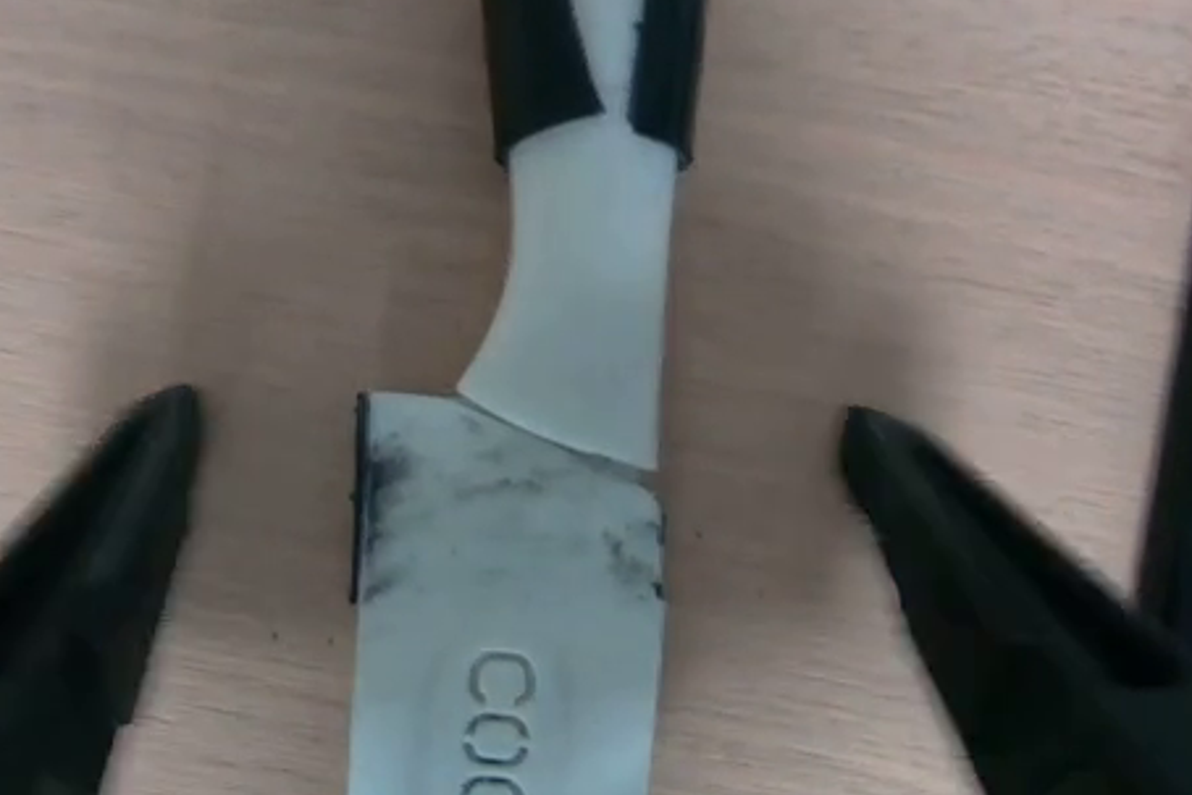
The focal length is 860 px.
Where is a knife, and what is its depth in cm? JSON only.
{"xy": [508, 512], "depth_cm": 13.0}
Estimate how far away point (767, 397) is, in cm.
14.6
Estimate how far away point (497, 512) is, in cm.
13.0
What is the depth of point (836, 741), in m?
0.147
